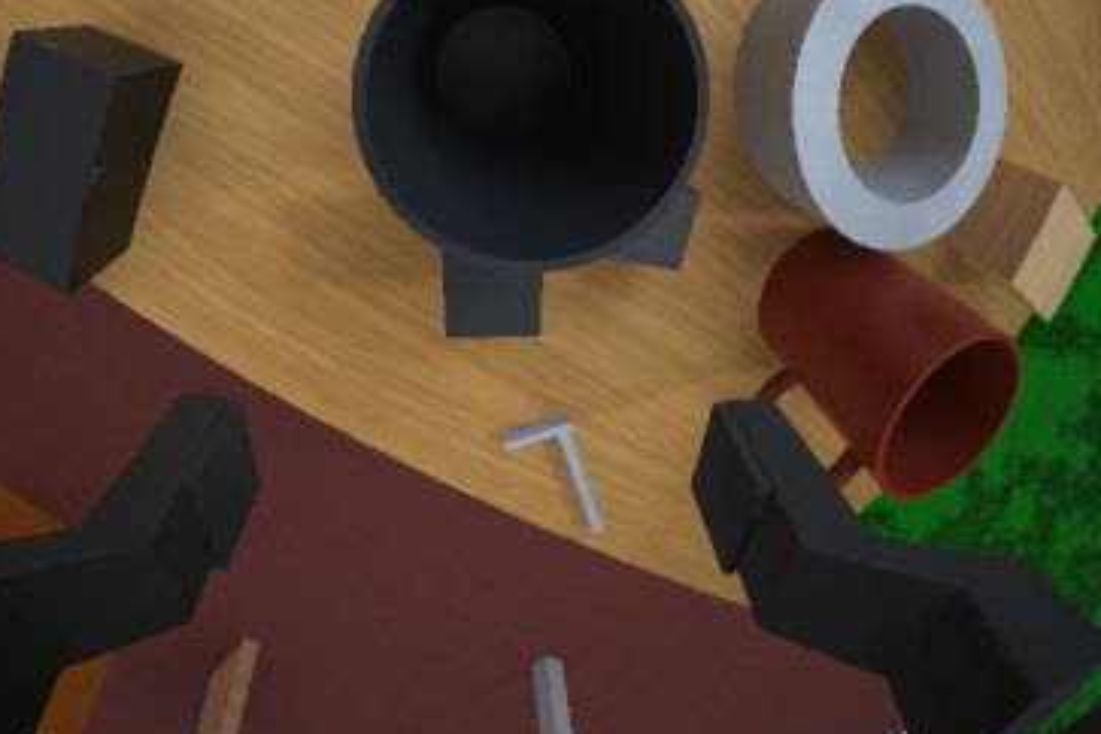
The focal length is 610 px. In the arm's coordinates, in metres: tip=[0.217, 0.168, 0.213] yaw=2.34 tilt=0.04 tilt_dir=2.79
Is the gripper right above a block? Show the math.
Block: at (489, 301)
Spot straight below the gripper: (463, 169)
Gap right in the image: about 0.008 m
Gap up in the image: about -0.032 m
Image right, in the arm's axes = (cos(yaw), sin(yaw)) = (cos(2.34), sin(2.34)) = (-0.696, 0.718)
Image up, in the arm's axes = (-sin(yaw), cos(yaw)) = (-0.718, -0.696)
Move = gap right * image right + gap up * image up = 0.008 * (-0.696, 0.718) + (-0.032) * (-0.718, -0.696) = (0.017, 0.028) m
Goal = tip + move = (0.217, 0.168) + (0.017, 0.028) = (0.234, 0.196) m
Distance to move = sqrt(0.017^2 + 0.028^2) = 0.033 m
Lined up (within 0.02 m)? 0.033 >= 0.02, so no
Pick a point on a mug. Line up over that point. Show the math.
Mug: at (878, 356)
Spot straight below the gripper: (463, 169)
Gap right in the image: about 0.140 m
Gap up in the image: about -0.039 m
Image right, in the arm's axes = (cos(yaw), sin(yaw)) = (cos(2.34), sin(2.34)) = (-0.696, 0.718)
Image up, in the arm's axes = (-sin(yaw), cos(yaw)) = (-0.718, -0.696)
Move = gap right * image right + gap up * image up = 0.140 * (-0.696, 0.718) + (-0.039) * (-0.718, -0.696) = (-0.069, 0.128) m
Goal = tip + move = (0.217, 0.168) + (-0.069, 0.128) = (0.148, 0.296) m
Distance to move = sqrt((-0.069)^2 + 0.128^2) = 0.145 m
Lined up before the move (within 0.02 m)? 0.145 >= 0.02, so no
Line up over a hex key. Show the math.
Hex key: at (568, 456)
Spot straight below the gripper: (463, 169)
Gap right in the image: about 0.050 m
Gap up in the image: about -0.135 m
Image right, in the arm's axes = (cos(yaw), sin(yaw)) = (cos(2.34), sin(2.34)) = (-0.696, 0.718)
Image up, in the arm's axes = (-sin(yaw), cos(yaw)) = (-0.718, -0.696)
Move = gap right * image right + gap up * image up = 0.050 * (-0.696, 0.718) + (-0.135) * (-0.718, -0.696) = (0.062, 0.130) m
Goal = tip + move = (0.217, 0.168) + (0.062, 0.130) = (0.279, 0.298) m
Distance to move = sqrt(0.062^2 + 0.130^2) = 0.144 m
Lined up before the move (within 0.02 m)? 0.144 >= 0.02, so no
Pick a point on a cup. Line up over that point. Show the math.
Cup: at (532, 95)
Spot straight below the gripper: (463, 169)
Gap right in the image: about 0.025 m
Gap up in the image: about 0.030 m
Image right, in the arm's axes = (cos(yaw), sin(yaw)) = (cos(2.34), sin(2.34)) = (-0.696, 0.718)
Image up, in the arm's axes = (-sin(yaw), cos(yaw)) = (-0.718, -0.696)
Move = gap right * image right + gap up * image up = 0.025 * (-0.696, 0.718) + 0.030 * (-0.718, -0.696) = (-0.039, -0.003) m
Goal = tip + move = (0.217, 0.168) + (-0.039, -0.003) = (0.178, 0.165) m
Distance to move = sqrt((-0.039)^2 + (-0.003)^2) = 0.039 m
Lined up before the move (within 0.02 m)? 0.039 >= 0.02, so no
